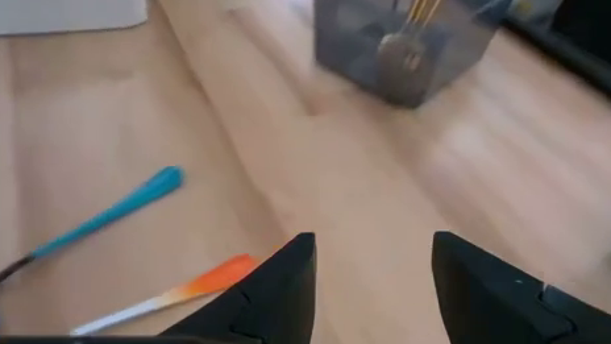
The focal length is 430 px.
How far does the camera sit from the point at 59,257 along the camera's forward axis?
0.249m

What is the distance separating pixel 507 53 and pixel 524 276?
1.551 feet

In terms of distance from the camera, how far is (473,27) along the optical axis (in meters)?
0.365

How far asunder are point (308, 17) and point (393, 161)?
0.777 ft

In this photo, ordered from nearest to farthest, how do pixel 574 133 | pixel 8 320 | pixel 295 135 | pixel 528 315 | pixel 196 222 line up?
pixel 528 315
pixel 8 320
pixel 196 222
pixel 295 135
pixel 574 133

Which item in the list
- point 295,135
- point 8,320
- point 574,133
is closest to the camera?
point 8,320

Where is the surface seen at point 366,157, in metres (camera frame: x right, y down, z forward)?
(0.048, -0.011, 0.329)

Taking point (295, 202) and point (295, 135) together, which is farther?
point (295, 135)

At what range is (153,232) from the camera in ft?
0.871

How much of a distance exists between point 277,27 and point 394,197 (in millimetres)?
254

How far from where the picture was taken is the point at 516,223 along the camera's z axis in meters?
0.294

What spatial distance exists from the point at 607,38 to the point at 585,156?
2.088m

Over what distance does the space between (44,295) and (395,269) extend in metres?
0.194

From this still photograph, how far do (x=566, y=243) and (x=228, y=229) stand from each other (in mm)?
233

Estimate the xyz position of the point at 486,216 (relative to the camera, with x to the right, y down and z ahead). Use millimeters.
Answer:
(130, 32, 296)

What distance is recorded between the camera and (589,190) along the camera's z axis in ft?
1.069

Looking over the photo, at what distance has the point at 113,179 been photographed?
293 millimetres

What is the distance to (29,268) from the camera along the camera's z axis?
0.797 feet

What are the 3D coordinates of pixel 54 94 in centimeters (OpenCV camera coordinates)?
(-19.5, -6.1, 34.9)

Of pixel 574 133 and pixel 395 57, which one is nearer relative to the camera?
pixel 395 57

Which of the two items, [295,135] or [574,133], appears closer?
[295,135]

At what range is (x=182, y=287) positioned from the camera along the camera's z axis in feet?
0.784

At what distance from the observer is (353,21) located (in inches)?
14.23
